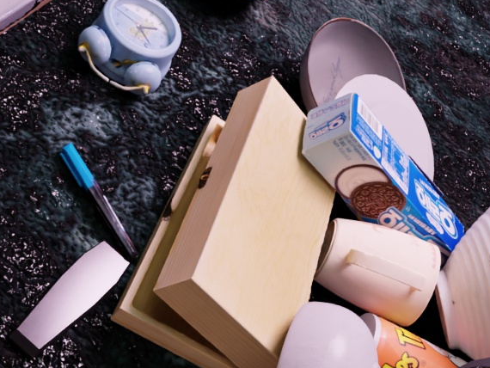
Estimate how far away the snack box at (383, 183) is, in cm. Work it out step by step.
Opposite edges: (319, 105), (447, 254)
True size ≈ 19.3 cm
Size in the image = sqrt((447 - 319)^2 + (254 - 105)^2) = 196 px
Focal length ≈ 790 px
Distance from the camera = focal length * true size / size in the image = 790 * 19.3 / 196 = 77.8 cm
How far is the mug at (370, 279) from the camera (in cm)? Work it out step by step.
Opposite edges: (323, 244), (433, 291)
True size ≈ 11.3 cm
Size in the image = sqrt((433 - 323)^2 + (291 - 244)^2) = 120 px
Distance from the camera = focal length * true size / size in the image = 790 * 11.3 / 120 = 74.4 cm
